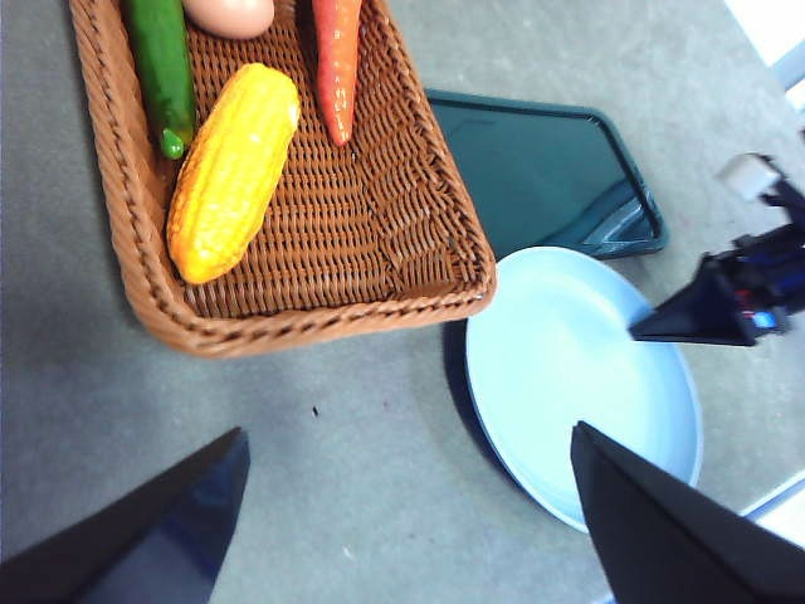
> Estimate the sideways and vertical offset of the corn at [233, 170] from the gripper's line of sight.
Options: 91 millimeters right, then 33 millimeters down | 91 millimeters right, then 33 millimeters up | 91 millimeters left, then 33 millimeters up | 91 millimeters left, then 33 millimeters down
91 millimeters left, then 33 millimeters up
> Relative to the hand, does the carrot at [337, 63] fall on the left or right?
Options: right | left
left
> Relative to my gripper, is the wicker basket at [315, 327] on the left or the right?
Options: left | right
left
> I need the distance from the fingertips to the green cucumber at [161, 63].
Options: 288 millimeters | 146 millimeters
288 millimeters
